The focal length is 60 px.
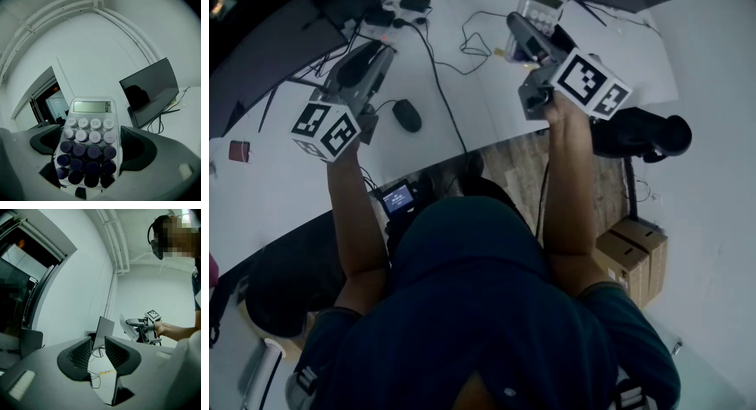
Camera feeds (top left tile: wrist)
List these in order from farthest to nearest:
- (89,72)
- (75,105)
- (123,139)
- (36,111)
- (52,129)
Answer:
1. (36,111)
2. (89,72)
3. (75,105)
4. (123,139)
5. (52,129)

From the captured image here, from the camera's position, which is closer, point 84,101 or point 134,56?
point 84,101

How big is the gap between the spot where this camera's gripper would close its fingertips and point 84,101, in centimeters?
4.9

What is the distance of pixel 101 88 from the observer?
0.57 m

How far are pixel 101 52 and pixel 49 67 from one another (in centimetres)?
63.8

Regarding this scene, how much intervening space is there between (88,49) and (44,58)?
2.096 ft

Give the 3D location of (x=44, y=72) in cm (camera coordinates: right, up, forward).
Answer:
(-70.2, 35.8, 50.7)

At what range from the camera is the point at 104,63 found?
21.97 inches

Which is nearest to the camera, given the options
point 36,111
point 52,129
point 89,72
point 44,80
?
point 52,129

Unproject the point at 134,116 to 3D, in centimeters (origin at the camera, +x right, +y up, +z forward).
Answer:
(23.2, -10.9, 38.1)

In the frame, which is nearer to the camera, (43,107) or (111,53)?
(111,53)

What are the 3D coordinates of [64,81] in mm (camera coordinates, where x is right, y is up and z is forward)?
(-372, 204, 526)

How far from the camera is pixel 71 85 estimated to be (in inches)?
21.51

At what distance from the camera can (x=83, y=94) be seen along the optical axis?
561mm

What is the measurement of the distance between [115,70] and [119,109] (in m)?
0.40

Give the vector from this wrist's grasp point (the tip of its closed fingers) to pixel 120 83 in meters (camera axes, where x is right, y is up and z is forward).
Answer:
(0.149, 0.153, 0.248)

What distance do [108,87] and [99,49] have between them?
44.7cm

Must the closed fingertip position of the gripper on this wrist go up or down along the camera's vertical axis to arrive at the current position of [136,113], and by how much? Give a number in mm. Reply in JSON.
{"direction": "down", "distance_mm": 40}

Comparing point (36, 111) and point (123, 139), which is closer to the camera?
point (123, 139)

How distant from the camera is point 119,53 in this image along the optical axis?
1.845 ft

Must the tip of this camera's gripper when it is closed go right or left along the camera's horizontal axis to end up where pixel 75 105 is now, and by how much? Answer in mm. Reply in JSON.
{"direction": "left", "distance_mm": 21}

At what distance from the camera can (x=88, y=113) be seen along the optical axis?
0.320 ft

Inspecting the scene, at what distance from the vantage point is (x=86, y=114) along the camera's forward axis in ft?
0.32

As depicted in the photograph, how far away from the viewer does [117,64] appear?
22.38 inches

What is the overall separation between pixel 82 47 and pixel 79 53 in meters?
0.09

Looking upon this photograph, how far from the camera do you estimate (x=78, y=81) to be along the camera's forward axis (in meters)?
0.55

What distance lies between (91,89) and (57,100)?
2.061 feet
